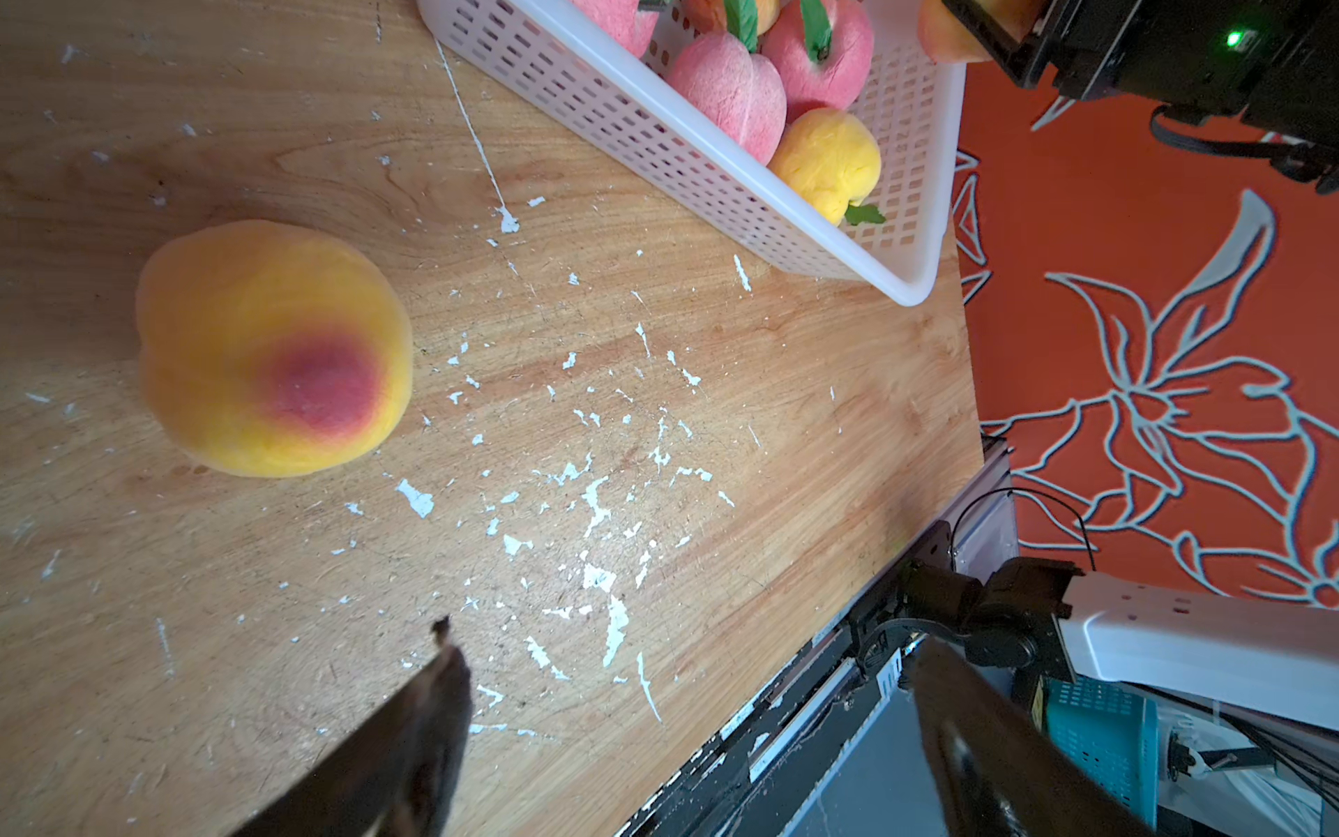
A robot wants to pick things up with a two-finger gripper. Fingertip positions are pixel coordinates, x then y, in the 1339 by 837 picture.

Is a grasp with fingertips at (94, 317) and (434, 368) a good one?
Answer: Yes

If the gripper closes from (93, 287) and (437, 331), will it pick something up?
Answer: Yes

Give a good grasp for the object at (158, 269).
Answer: [[117, 428], [417, 298]]

